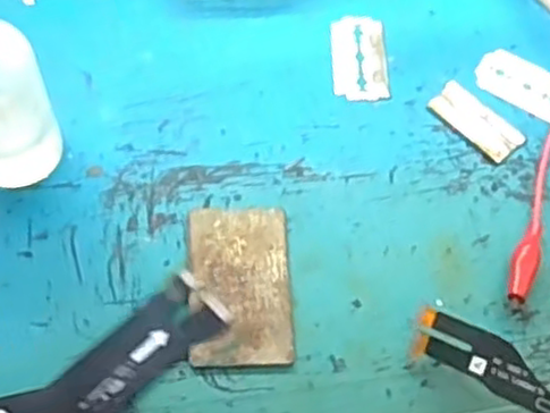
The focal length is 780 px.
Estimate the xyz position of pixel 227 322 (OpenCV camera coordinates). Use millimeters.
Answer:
(-17, 41, 275)

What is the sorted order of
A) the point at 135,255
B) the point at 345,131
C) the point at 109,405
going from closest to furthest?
the point at 109,405 → the point at 135,255 → the point at 345,131

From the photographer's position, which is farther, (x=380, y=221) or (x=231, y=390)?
(x=380, y=221)

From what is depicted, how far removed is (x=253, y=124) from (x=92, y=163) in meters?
0.066

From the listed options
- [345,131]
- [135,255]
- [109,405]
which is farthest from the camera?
[345,131]

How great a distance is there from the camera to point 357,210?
11.88 inches

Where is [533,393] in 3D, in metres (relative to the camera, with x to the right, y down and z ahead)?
(0.080, 0.058, 0.242)

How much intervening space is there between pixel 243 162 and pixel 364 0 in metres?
0.098

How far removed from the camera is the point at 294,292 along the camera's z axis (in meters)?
0.284

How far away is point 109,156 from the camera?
11.93 inches

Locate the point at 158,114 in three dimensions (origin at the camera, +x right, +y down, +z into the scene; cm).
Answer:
(-4.7, -3.7, 31.3)

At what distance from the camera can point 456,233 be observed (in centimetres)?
30.1

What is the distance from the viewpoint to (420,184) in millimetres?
309

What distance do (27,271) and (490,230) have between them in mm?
175

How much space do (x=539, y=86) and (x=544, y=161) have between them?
0.122ft

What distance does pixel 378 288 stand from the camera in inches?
11.35

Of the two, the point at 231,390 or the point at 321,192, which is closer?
the point at 231,390

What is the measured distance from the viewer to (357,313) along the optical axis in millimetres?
283

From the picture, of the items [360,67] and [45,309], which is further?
[360,67]

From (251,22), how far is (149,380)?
15.9cm

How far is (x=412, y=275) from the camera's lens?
29.1 cm

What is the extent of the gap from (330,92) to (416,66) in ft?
0.132

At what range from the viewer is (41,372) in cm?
26.6
